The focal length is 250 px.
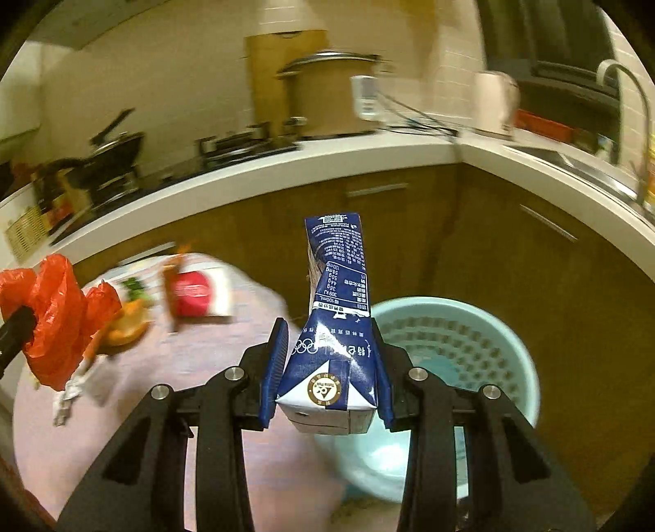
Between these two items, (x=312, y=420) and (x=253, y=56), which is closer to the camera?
(x=312, y=420)

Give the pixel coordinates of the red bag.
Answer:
(53, 315)

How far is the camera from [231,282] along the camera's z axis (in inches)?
13.02

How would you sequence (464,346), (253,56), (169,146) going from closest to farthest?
(464,346) → (253,56) → (169,146)

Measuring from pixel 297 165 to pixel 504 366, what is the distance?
456 millimetres

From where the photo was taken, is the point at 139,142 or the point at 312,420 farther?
the point at 139,142

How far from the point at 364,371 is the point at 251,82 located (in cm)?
101.8

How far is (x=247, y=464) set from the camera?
14.6 centimetres

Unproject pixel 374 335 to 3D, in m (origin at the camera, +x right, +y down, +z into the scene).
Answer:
(0.019, 0.028, 0.098)

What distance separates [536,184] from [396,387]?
493 mm

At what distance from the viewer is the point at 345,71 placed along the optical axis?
47.2cm

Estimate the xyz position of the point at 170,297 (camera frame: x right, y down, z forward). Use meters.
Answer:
(-0.172, 0.035, 0.236)

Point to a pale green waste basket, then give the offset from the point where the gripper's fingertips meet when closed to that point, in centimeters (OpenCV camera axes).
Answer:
[470, 327], offset (20.1, 5.0, 17.6)

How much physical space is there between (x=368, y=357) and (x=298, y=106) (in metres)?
0.648

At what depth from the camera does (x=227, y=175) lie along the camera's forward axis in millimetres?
392

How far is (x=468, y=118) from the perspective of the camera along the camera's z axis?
2.759 ft

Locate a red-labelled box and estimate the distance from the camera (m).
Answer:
(196, 298), 0.257 m

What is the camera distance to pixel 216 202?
1.342 feet

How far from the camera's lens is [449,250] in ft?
2.151

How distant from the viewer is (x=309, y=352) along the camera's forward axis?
0.086 metres
